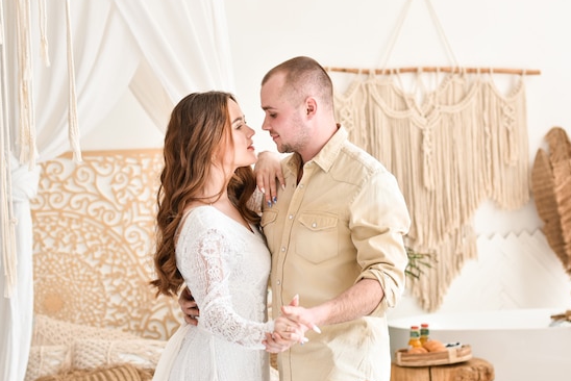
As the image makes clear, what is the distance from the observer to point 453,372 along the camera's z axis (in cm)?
448

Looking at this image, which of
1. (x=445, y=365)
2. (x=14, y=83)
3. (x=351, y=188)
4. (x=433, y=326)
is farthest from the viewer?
(x=433, y=326)

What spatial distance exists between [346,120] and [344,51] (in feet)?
1.44

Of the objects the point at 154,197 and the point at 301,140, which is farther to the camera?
the point at 154,197

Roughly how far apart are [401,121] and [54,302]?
7.58 feet

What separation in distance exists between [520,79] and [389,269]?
373cm

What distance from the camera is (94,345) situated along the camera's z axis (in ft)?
14.8

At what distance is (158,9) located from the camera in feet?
12.7

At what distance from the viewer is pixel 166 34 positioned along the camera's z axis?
3871mm

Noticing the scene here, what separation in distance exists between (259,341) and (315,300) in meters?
0.29

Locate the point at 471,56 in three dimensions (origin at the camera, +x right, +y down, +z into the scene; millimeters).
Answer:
(1168, -841, 5744)

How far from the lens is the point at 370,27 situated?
18.5ft

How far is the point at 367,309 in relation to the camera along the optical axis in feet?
7.60

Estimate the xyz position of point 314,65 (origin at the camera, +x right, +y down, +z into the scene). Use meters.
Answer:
(0.08, -0.36, 2.63)

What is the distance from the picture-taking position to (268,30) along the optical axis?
554 cm

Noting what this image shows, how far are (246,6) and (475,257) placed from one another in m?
2.08

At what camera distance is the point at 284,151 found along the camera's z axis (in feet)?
8.73

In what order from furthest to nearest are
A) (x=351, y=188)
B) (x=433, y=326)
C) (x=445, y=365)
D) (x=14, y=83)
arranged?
(x=433, y=326) > (x=445, y=365) > (x=14, y=83) > (x=351, y=188)

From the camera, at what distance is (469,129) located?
5.65m

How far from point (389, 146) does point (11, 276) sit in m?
3.76

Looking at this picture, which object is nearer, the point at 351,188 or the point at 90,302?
the point at 351,188

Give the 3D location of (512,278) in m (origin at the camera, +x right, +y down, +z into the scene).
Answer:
(1.41, 0.55, 5.70)

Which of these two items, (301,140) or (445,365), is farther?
(445,365)
